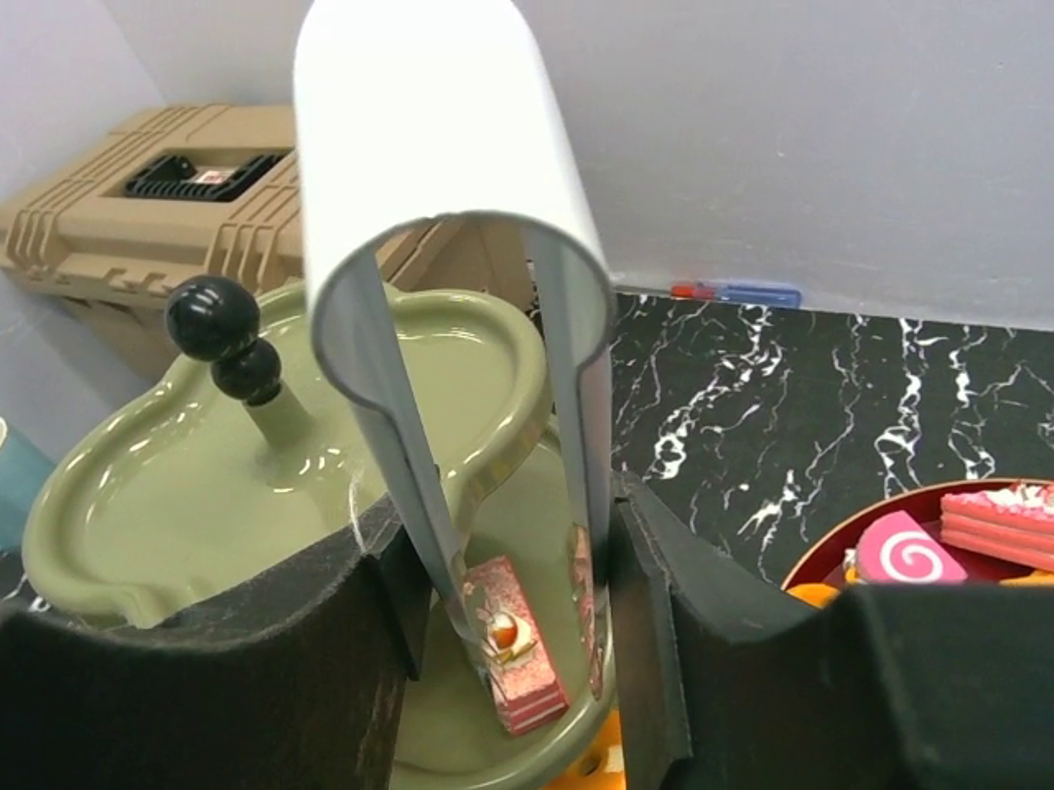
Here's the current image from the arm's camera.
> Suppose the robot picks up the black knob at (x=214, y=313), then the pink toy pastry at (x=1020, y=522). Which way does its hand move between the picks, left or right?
Right
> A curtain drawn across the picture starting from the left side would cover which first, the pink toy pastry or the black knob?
The black knob
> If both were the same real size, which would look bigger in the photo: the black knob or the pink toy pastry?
The black knob
